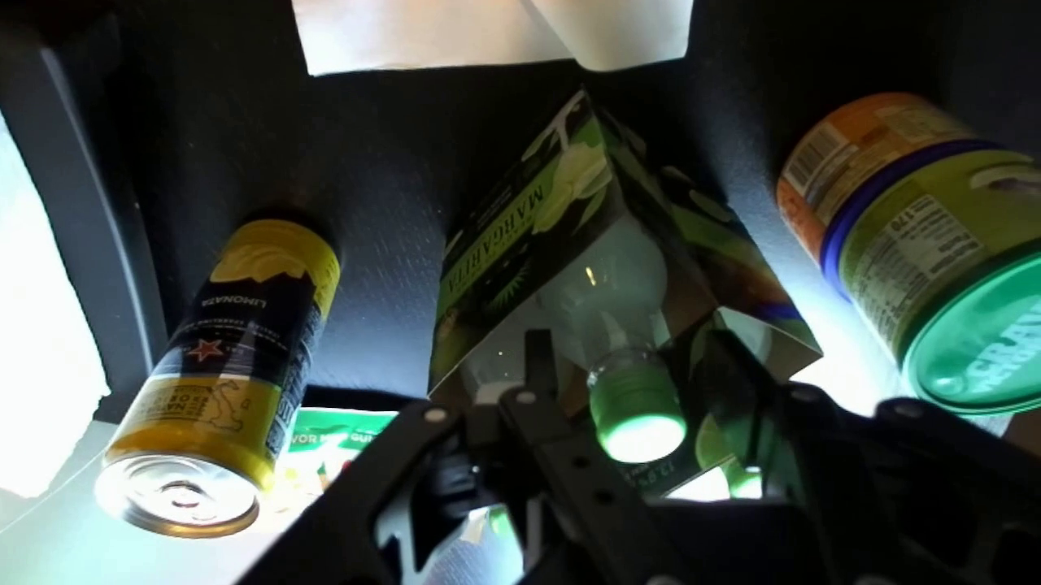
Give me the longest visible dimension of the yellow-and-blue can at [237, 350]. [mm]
I'd put the yellow-and-blue can at [237, 350] at 145 mm.

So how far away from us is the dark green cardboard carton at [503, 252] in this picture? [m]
0.232 m or so.

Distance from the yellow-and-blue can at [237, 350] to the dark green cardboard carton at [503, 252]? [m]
My estimate is 0.110 m.

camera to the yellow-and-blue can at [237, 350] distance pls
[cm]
I'd estimate 23.2 cm.

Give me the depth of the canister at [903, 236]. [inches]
Its depth is about 8.8 in.

